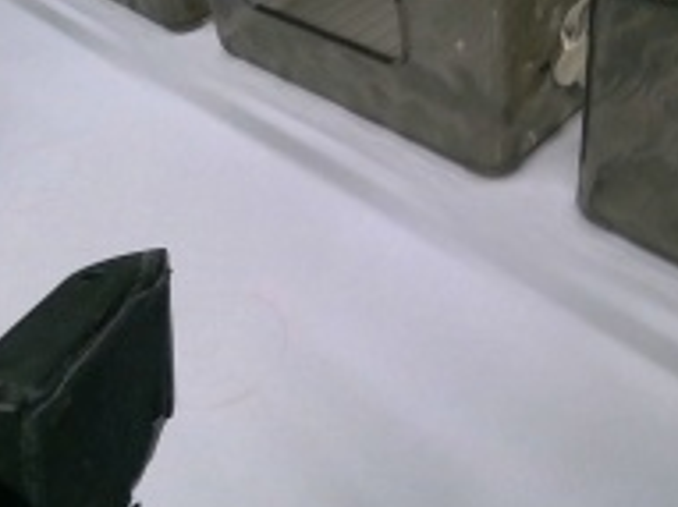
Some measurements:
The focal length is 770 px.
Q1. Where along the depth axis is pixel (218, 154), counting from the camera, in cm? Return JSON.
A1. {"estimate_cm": 27.5}

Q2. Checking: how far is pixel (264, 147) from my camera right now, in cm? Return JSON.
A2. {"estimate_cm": 27.4}

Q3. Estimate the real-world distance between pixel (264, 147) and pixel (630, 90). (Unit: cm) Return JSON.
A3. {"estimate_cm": 13.3}

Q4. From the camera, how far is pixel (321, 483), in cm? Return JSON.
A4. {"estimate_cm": 18.2}

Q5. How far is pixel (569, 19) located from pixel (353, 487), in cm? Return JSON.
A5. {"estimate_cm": 14.6}

